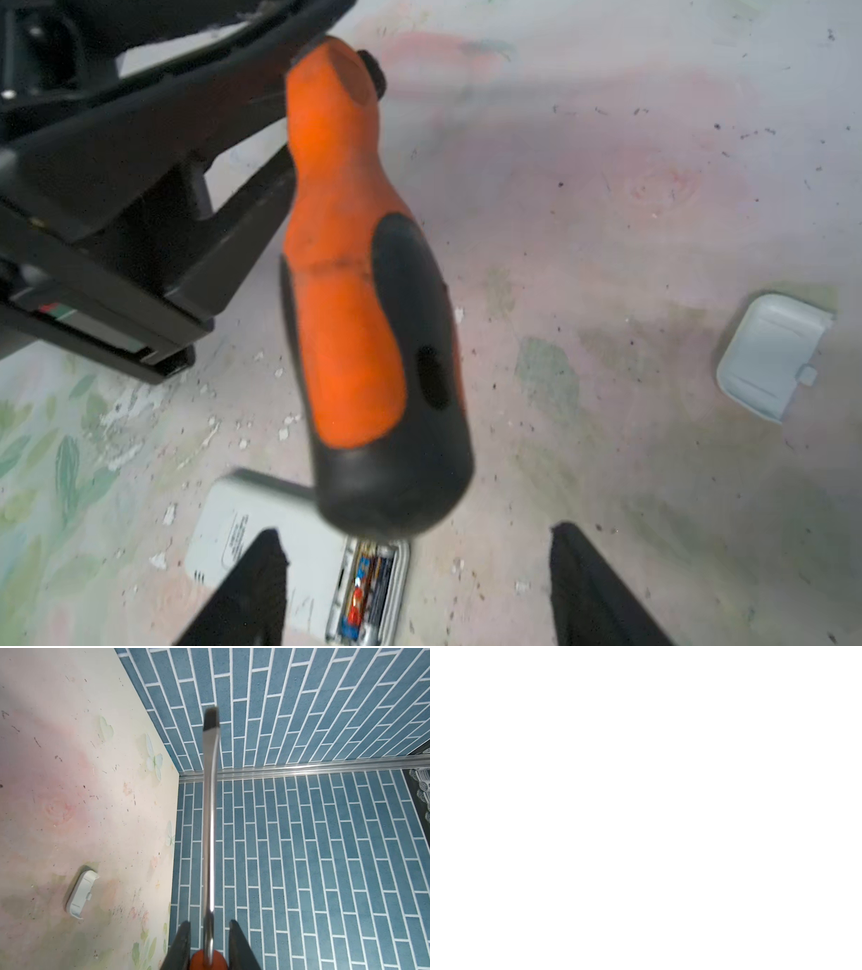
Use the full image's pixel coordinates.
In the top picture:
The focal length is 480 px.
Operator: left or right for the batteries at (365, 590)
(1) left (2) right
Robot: (1) left
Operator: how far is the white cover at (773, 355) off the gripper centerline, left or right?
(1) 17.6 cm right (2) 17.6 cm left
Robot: (1) 17.6 cm right
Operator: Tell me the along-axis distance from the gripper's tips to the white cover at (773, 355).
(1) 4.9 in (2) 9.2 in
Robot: (1) 4.9 in
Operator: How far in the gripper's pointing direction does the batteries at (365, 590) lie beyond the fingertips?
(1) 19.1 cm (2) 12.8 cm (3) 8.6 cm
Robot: (3) 8.6 cm
